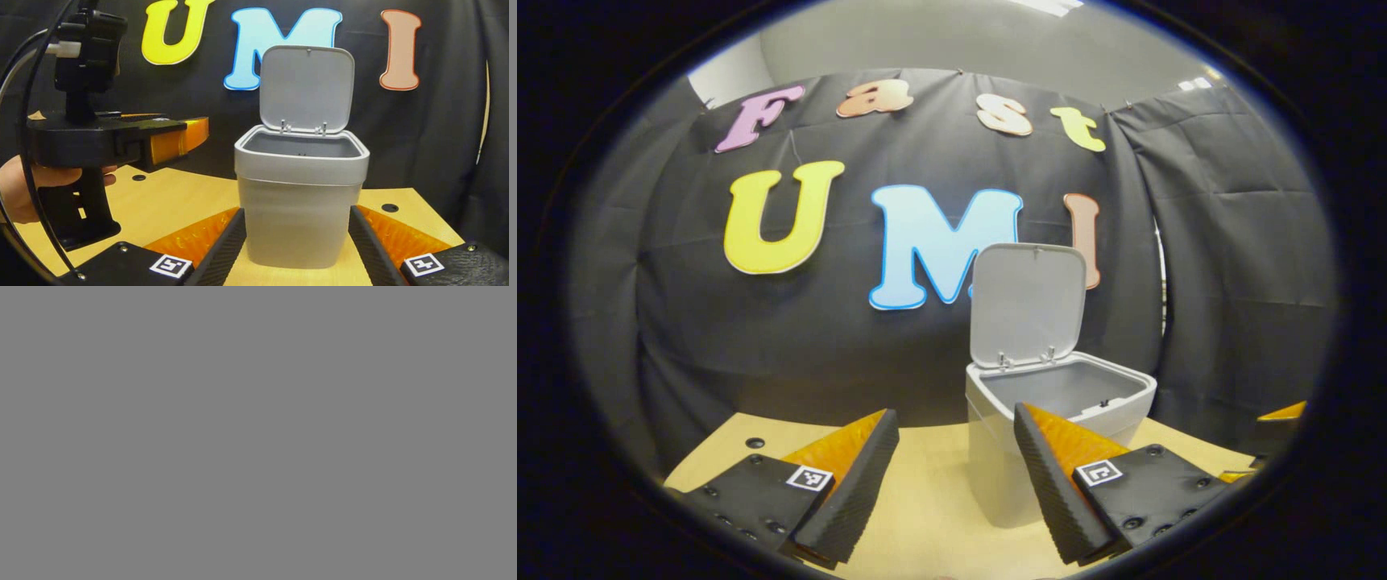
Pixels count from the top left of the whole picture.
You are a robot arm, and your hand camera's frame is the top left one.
(1) please estimate depth for point (156, 15)
Report lengths in metres.
Solution: 0.655
(2) How much deeper does point (184, 7) sit in the image than point (361, 27)? Report lengths in metres.
Solution: 0.114
(3) From this vantage point, how far off is the garbage bin at (301, 199)? Report lengths in metres.
Solution: 0.306
(4) What is the true 3D distance from point (402, 105) to point (406, 209)? Report lengths in metres.
Solution: 0.377
(5) Check if point (422, 194) is closer to camera than point (456, 58).
Solution: No
(6) Range to point (406, 209)? Report lengths in metres.
Solution: 0.533
(7) What's the camera's distance to point (402, 105)? Report lengths in metres.
Solution: 0.577
